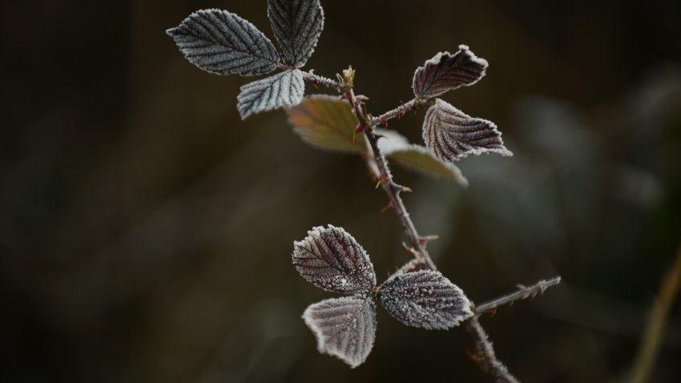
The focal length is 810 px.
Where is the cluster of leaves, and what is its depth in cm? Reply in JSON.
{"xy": [344, 138], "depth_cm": 31.5}
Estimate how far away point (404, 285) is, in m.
0.258
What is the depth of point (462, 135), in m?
0.250
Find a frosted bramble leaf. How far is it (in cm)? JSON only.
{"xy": [224, 44], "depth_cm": 25.9}
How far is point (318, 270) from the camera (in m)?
0.260
